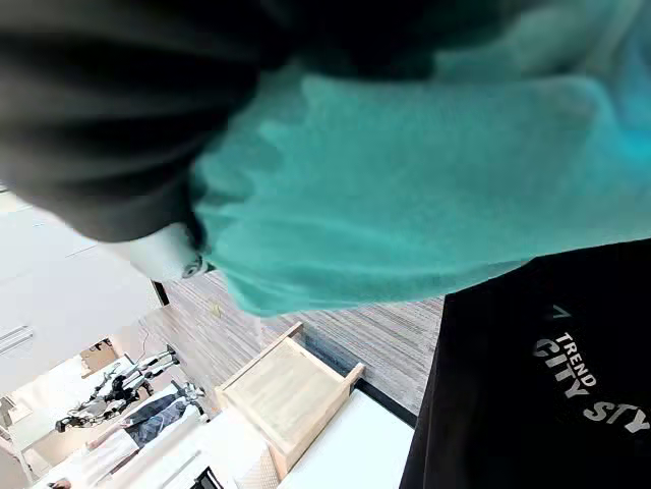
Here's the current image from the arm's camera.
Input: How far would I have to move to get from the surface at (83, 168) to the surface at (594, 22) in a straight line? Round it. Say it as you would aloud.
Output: Five inches
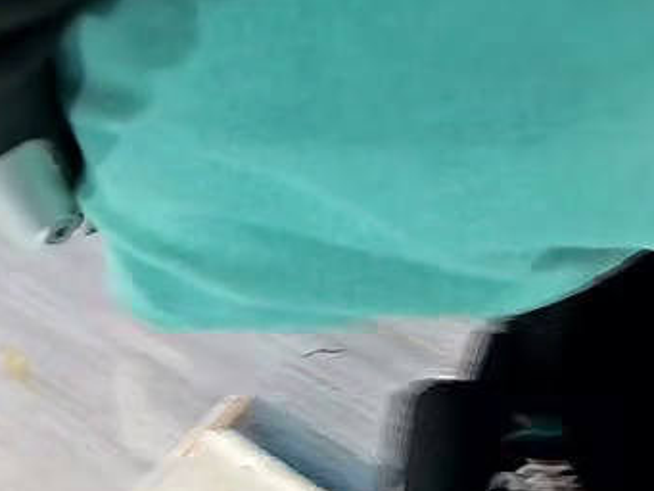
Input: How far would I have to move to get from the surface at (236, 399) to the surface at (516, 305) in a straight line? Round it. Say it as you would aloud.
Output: Forty-one inches
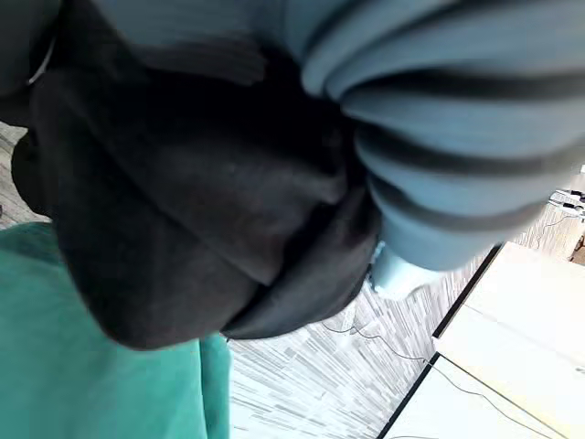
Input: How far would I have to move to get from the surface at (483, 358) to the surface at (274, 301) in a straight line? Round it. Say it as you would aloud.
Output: One hundred twelve inches
